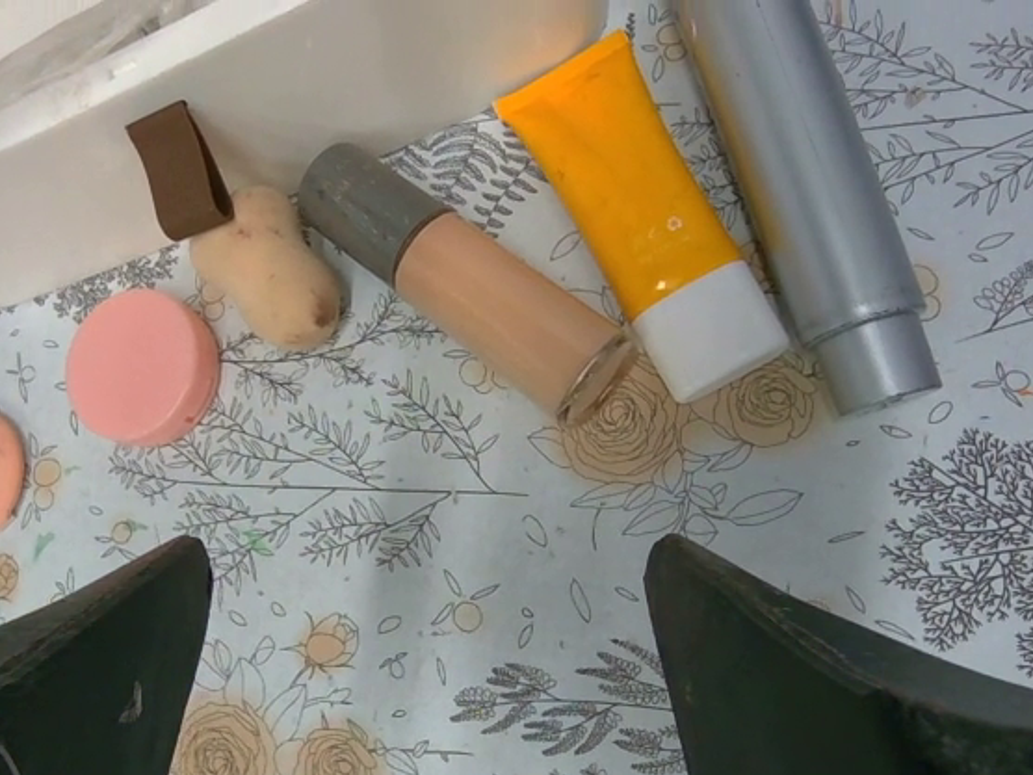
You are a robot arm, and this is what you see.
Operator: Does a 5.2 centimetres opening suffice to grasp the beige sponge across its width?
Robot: yes
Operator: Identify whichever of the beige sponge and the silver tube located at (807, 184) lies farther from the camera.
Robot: I'd go with the beige sponge.
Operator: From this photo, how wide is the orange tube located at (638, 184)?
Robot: Somewhere near 3 centimetres.
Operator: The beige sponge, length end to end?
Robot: Best guess, 5 centimetres.
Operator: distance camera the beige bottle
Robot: 23 centimetres, roughly.
